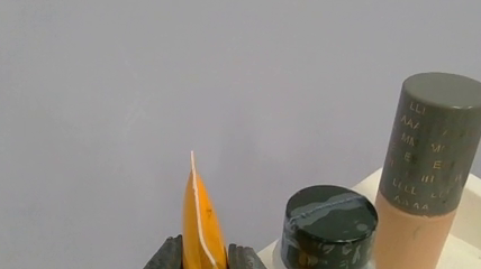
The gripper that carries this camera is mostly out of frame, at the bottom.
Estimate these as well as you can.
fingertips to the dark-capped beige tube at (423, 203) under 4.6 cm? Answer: No
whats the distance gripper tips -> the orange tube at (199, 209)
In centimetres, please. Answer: Approx. 3.3 cm
